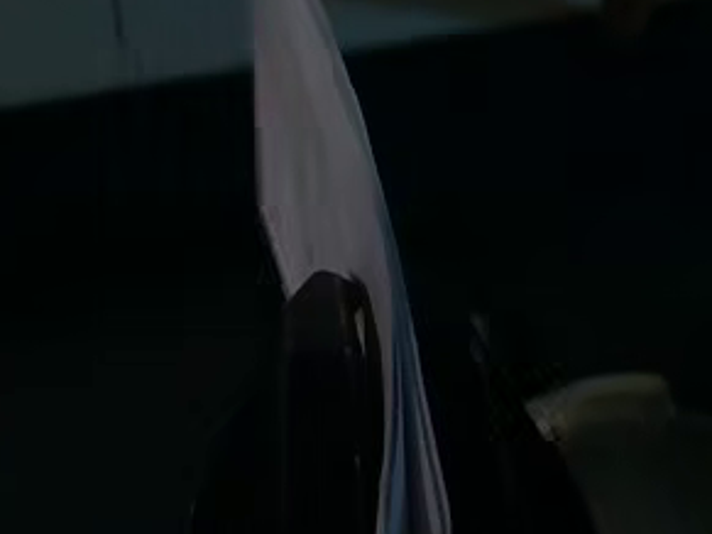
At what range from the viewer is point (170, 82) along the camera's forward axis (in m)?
0.654

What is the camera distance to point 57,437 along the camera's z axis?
2.085ft

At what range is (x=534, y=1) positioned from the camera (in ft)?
2.147

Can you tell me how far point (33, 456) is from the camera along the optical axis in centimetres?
63.7

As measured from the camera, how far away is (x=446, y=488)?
77 mm

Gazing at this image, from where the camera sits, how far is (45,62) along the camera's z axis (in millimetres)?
654

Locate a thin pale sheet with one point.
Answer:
(316, 121)

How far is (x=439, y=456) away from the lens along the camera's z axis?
3.11 inches
